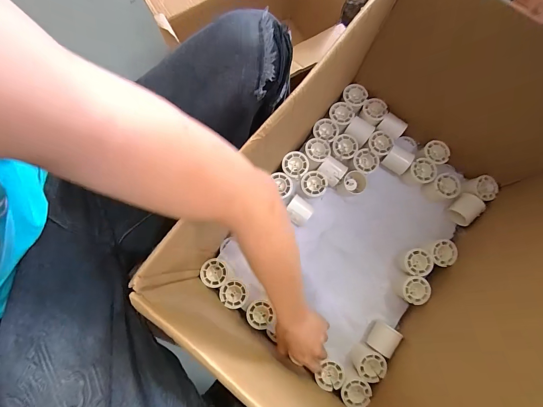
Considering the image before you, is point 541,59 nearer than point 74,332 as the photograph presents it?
No

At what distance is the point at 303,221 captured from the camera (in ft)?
2.05

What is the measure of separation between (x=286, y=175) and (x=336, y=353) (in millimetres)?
382

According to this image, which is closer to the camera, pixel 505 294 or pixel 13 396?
pixel 13 396

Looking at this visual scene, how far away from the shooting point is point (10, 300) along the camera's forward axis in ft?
0.99

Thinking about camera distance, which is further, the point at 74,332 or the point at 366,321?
the point at 366,321

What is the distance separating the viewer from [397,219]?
25.99 inches

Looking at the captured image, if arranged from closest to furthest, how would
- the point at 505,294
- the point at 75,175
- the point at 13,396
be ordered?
the point at 75,175
the point at 13,396
the point at 505,294

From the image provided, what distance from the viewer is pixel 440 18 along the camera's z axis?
0.47 meters

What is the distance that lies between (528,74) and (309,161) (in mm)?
413

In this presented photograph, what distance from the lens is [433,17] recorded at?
473 mm

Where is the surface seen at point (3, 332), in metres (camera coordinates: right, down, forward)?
(-0.269, 0.129, 0.291)

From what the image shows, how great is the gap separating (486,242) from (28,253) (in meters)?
0.79

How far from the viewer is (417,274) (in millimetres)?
593

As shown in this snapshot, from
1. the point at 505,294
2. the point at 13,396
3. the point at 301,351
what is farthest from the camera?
the point at 505,294

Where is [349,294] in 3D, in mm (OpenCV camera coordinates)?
(169, 198, 629)

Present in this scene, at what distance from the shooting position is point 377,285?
63.5 centimetres

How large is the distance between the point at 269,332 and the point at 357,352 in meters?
0.18

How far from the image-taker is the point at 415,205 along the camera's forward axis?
0.65 metres

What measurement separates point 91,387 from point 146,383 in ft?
0.17

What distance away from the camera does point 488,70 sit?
52.7 cm

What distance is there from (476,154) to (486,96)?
0.14 meters

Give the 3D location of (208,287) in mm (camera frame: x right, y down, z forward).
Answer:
(-125, 166, 575)
